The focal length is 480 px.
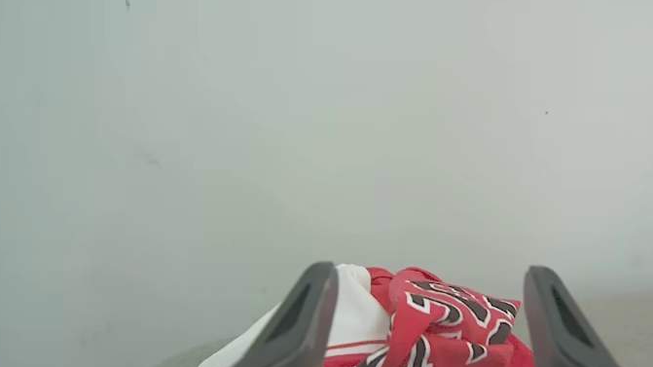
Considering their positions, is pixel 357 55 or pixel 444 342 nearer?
pixel 444 342

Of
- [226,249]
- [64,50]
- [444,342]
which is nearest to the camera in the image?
[444,342]

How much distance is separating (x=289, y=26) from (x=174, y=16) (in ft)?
0.372

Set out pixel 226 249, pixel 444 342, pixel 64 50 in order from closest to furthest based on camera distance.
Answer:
pixel 444 342, pixel 64 50, pixel 226 249

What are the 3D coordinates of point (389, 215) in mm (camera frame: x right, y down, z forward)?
(86, 44, 666)

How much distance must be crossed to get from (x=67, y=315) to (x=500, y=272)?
1.958 feet

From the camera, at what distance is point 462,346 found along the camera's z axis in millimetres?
168

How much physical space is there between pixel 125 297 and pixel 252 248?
15.8cm

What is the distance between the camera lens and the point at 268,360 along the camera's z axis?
3.19 inches

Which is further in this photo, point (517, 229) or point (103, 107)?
point (517, 229)

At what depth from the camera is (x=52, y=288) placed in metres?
0.601

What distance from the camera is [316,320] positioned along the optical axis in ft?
0.303

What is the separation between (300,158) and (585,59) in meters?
0.427

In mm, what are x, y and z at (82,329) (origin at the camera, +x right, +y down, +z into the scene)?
(-290, 178, 622)

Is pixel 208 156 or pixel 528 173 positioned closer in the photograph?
pixel 208 156

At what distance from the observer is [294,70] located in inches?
23.00

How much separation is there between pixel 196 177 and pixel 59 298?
0.689 feet

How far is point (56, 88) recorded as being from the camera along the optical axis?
0.545 m

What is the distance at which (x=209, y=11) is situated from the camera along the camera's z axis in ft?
1.807

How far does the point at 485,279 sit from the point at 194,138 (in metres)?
0.470

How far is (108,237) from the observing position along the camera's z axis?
0.598 meters

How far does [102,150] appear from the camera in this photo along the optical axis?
0.570 m

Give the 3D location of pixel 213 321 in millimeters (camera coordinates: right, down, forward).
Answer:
(-149, 184, 659)
